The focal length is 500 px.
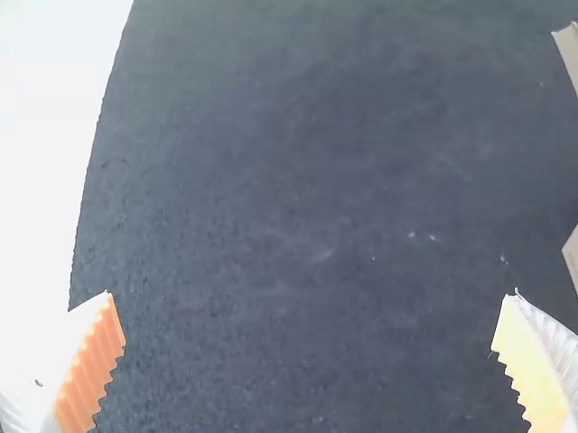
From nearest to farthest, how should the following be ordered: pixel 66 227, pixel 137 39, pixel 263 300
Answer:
pixel 263 300
pixel 66 227
pixel 137 39

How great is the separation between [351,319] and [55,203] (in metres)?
0.312

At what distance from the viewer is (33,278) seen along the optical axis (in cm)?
39.6

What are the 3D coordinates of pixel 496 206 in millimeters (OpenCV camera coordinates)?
(152, -16, 386)

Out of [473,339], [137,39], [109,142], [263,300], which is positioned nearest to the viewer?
[473,339]

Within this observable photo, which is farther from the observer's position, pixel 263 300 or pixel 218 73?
pixel 218 73

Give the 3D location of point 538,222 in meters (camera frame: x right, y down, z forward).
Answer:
(0.188, -0.003, 0.374)

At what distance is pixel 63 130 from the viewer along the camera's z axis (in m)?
0.492

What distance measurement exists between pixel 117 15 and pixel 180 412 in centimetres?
55.4

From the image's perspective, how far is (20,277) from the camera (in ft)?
1.308

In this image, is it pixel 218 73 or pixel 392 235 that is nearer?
pixel 392 235

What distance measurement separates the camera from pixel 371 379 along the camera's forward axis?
1.059 feet

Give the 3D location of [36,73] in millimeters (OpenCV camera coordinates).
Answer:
(-388, -215, 568)

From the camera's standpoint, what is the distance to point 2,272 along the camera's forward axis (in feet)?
1.325

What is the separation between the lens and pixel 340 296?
0.357m

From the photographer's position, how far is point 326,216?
1.293ft

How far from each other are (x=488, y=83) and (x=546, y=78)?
0.078m

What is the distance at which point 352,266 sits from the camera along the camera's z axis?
369 mm

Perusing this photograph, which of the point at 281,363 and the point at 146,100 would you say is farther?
the point at 146,100

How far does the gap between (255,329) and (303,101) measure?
22.6 centimetres

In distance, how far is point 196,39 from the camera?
1.767 ft

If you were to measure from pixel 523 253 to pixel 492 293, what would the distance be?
0.045 metres

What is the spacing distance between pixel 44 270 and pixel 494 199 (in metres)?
0.404
